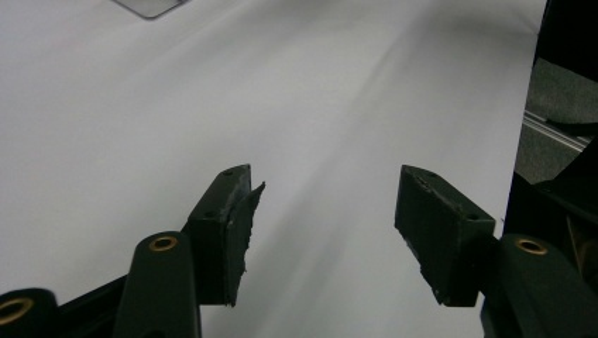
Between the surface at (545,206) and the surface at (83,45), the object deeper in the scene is the surface at (545,206).
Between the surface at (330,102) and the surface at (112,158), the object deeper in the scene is the surface at (330,102).
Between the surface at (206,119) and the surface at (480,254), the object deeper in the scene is the surface at (206,119).
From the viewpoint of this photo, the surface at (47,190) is 0.179 metres away.
